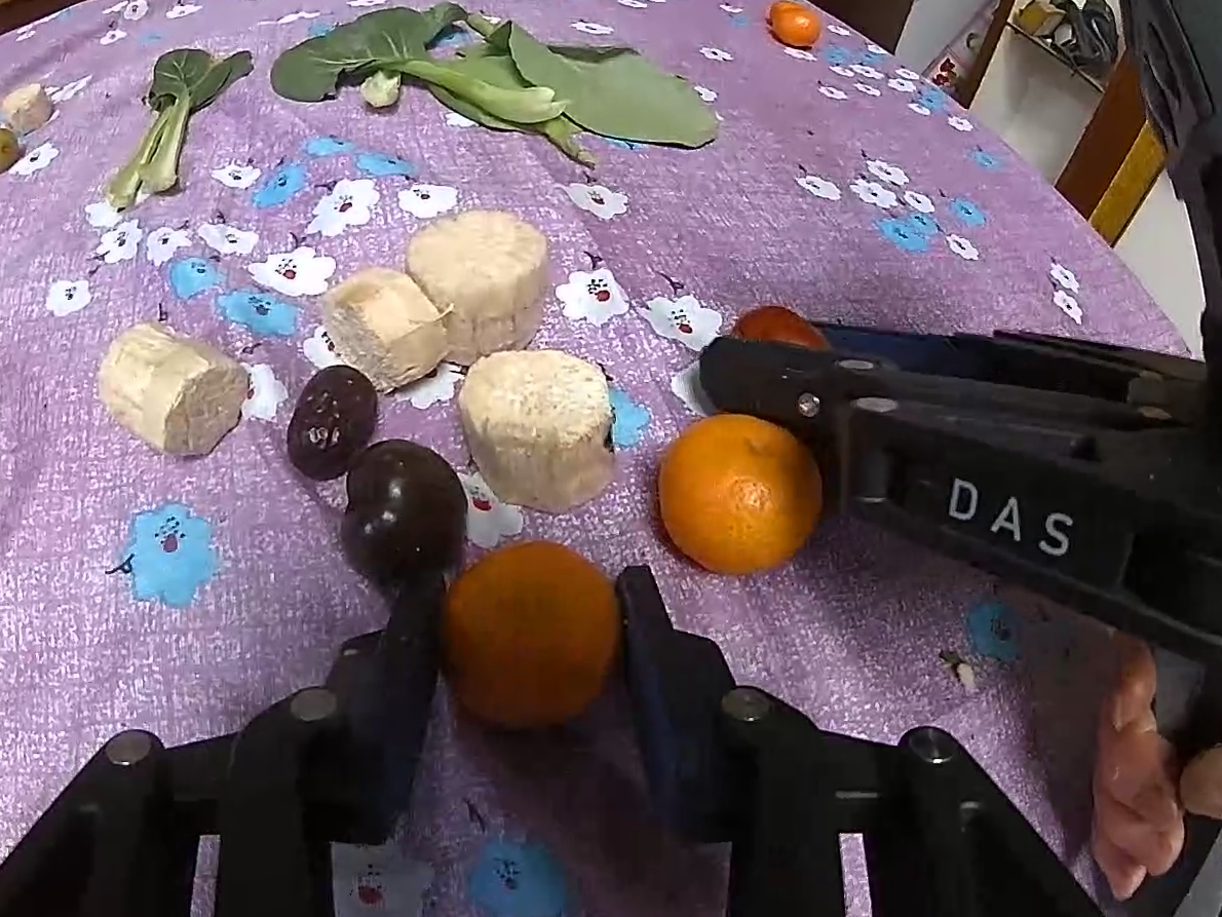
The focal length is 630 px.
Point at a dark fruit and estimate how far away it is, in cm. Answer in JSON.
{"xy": [335, 415], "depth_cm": 13.7}
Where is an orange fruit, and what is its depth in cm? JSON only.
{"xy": [534, 623], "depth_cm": 10.3}
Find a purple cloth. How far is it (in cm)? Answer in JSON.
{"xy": [529, 915], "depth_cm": 9.0}
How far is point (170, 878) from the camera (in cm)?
5.3
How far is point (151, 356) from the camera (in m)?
0.127
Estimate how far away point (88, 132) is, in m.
0.232
